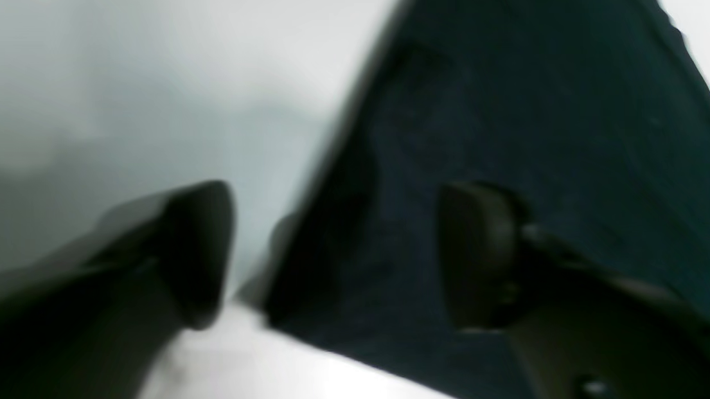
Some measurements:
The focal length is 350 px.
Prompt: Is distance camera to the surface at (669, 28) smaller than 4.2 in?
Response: nope

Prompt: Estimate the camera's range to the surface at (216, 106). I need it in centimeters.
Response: 11.7 cm

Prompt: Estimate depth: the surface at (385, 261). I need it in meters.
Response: 0.144 m

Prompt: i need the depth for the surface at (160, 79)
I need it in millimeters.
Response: 110 mm

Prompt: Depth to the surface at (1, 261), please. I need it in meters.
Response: 0.089 m

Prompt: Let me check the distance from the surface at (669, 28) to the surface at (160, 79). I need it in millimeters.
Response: 341 mm

